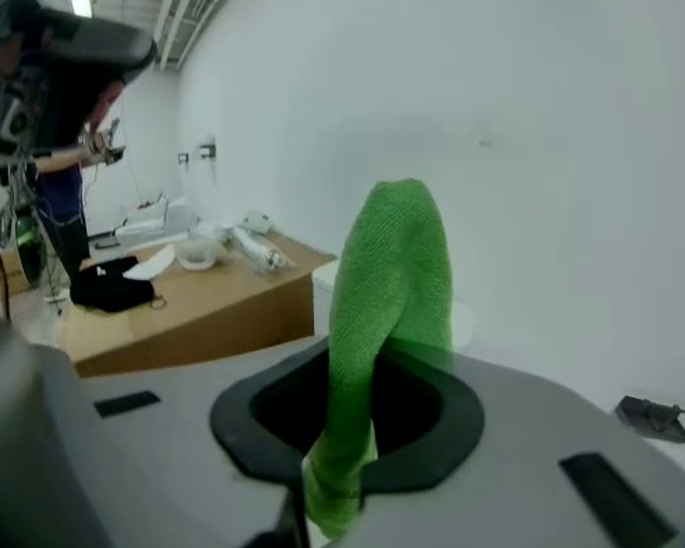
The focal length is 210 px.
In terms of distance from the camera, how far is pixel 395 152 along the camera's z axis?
459 millimetres

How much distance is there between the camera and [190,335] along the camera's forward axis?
1.399 ft

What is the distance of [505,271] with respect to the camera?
0.39 meters

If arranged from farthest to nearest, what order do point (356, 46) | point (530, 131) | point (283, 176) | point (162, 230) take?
point (162, 230), point (283, 176), point (356, 46), point (530, 131)

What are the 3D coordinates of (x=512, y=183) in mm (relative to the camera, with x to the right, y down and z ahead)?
(341, -169, 318)

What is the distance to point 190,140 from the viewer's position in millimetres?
1666

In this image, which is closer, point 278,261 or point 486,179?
point 486,179

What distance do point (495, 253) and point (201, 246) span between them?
0.80 meters

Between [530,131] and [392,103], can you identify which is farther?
[392,103]

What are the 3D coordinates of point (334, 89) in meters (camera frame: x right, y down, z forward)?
(-0.034, -0.564, 0.500)

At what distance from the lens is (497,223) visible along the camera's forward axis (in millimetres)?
368

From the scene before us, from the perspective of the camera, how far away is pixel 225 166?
1180mm

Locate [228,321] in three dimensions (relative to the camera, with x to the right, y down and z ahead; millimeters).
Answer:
(-279, 122, 490)

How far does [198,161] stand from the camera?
157.8 centimetres

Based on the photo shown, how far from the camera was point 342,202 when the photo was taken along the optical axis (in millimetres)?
629

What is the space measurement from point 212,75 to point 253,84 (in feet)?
2.84

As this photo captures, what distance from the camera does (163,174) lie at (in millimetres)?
2295

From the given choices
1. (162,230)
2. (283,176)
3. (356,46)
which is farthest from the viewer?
(162,230)

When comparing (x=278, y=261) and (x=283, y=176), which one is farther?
(x=283, y=176)

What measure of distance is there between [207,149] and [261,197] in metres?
0.91

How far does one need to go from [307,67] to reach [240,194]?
31.40 inches

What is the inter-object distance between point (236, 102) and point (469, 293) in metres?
1.45

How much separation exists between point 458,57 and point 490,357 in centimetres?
73.2
